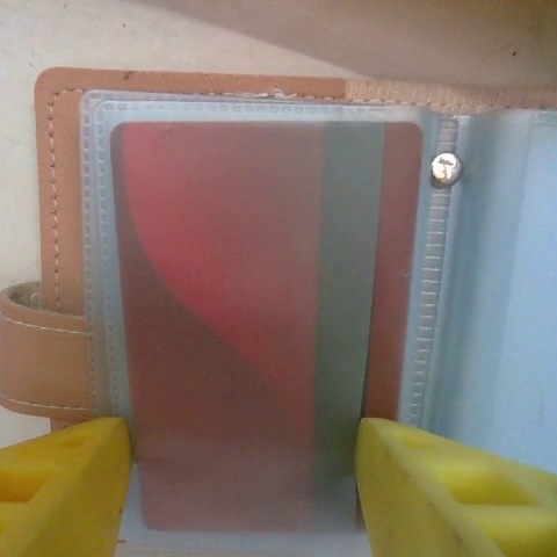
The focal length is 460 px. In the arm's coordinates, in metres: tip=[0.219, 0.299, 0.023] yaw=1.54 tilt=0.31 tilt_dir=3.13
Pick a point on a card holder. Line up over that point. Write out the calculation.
Card holder: at (60, 233)
Spot straight below the gripper: (244, 441)
Error right in the image ≈ -0.038 m
Error up in the image ≈ 0.042 m
Image right, in the arm's axes = (cos(yaw), sin(yaw)) = (cos(1.54), sin(1.54)) = (0.031, 1.000)
Image up, in the arm's axes = (-sin(yaw), cos(yaw)) = (-1.000, 0.031)
Move = error right · image right + error up · image up = -0.038 · (0.031, 1.000) + 0.042 · (-1.000, 0.031) = (-0.043, -0.037) m
Goal = tip + move = (0.219, 0.299) + (-0.043, -0.037) = (0.176, 0.262) m
Length of the move = √((-0.043)² + (-0.037)²) = 0.057 m
Lined up to begin with (within 0.02 m)? 0.057 ≥ 0.02, so no
